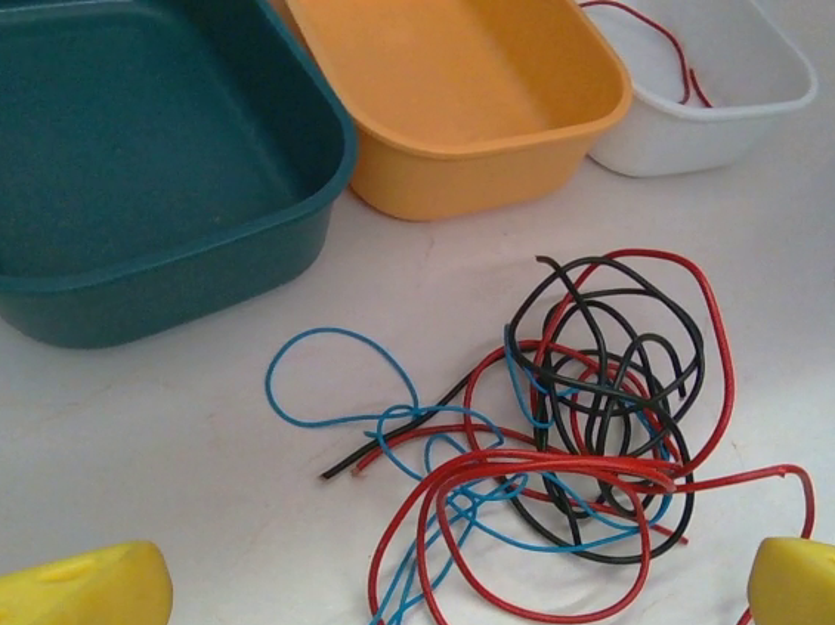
Which side of the image, left or right, is farther from the teal bin @ x=167, y=147?
right
Because of the white tub @ x=754, y=77, which side of the frame is the risky lane, right or left?
right
Were the teal bin @ x=167, y=147 exchanged with an item placed at the very middle of the picture, in which direction, left or right, would the item be carried?
left
Would taping a card over the right half of the image leave the white tub @ x=754, y=77 mostly uncovered?
no
